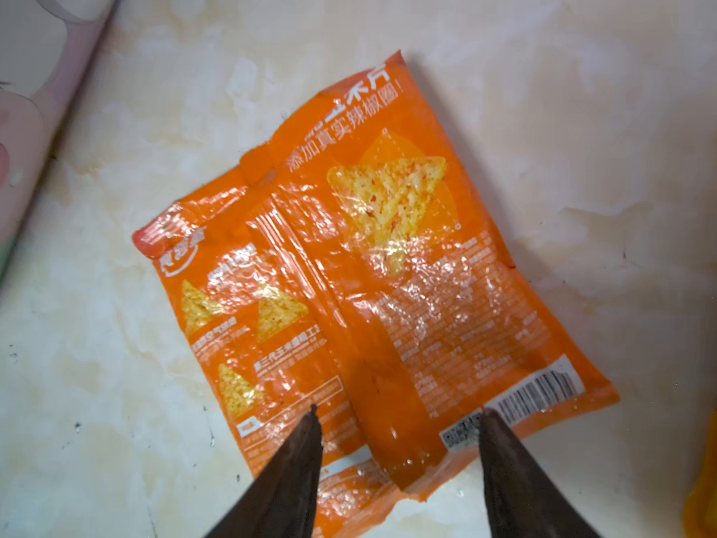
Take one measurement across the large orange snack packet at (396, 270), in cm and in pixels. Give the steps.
Real span ≈ 11.9 cm
Endpoints: (295, 112), (483, 406)
Apparent span = √((483 - 295)² + (406 - 112)²) = 349 px
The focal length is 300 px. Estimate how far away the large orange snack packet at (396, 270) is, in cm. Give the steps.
Depth = focal length × real span / apparent span = 300 × 11.9 / 349 = 10.2 cm
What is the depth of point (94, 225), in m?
0.148
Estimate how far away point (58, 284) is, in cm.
15.1
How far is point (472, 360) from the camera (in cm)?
9.6
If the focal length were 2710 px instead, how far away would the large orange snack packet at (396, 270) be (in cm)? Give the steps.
Depth = focal length × real span / apparent span = 2710 × 11.9 / 349 = 92.4 cm
